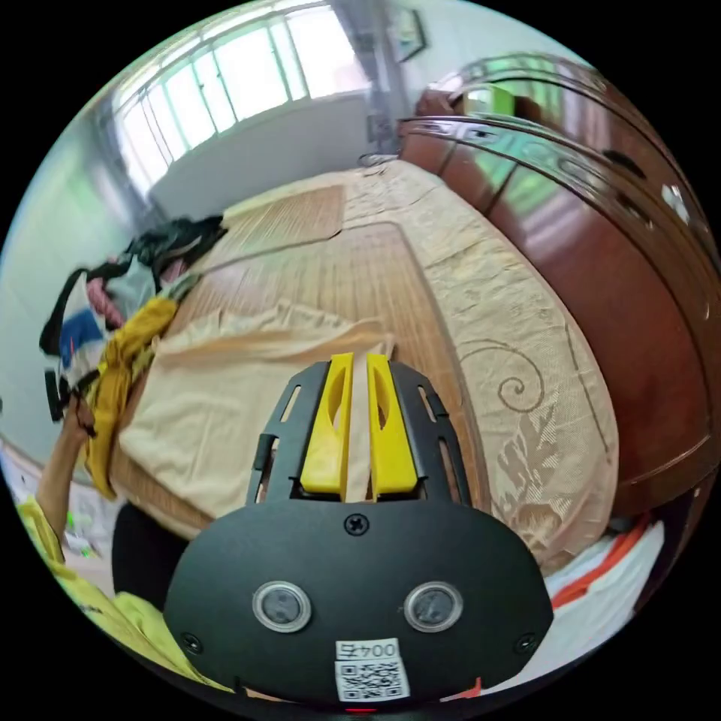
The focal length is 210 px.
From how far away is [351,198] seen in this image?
811 mm

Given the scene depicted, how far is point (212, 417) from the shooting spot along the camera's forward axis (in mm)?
365

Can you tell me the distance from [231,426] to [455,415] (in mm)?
403

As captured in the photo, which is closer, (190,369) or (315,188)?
(190,369)

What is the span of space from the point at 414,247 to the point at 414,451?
0.603m

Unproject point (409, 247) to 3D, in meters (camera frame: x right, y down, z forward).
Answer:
(0.145, -0.333, 0.537)

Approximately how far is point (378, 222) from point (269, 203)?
903 millimetres

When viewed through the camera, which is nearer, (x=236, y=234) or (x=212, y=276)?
(x=212, y=276)

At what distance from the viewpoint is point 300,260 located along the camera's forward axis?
597 mm

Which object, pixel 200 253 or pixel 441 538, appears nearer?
pixel 441 538

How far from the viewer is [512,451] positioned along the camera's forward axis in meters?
0.249

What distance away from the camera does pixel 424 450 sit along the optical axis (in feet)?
0.225

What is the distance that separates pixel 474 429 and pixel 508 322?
199 millimetres

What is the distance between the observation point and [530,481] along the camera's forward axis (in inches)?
8.52

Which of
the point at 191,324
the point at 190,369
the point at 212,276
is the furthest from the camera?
the point at 212,276

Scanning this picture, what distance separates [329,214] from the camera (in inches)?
29.42

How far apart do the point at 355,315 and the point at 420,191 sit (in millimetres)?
641

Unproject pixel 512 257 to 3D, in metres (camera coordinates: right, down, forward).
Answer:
(0.328, -0.226, 0.342)

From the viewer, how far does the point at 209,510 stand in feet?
0.870

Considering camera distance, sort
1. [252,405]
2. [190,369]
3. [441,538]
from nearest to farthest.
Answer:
[441,538]
[252,405]
[190,369]

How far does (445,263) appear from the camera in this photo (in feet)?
1.491

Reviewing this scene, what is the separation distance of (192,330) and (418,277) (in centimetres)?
66.8

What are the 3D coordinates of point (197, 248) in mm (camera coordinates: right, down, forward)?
(-838, -593, 787)
